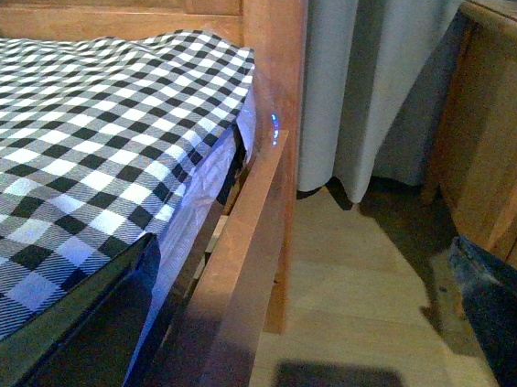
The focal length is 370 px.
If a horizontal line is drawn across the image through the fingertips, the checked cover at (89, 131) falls above it.
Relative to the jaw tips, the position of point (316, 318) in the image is lower.
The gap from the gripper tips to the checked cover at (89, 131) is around 168 mm.
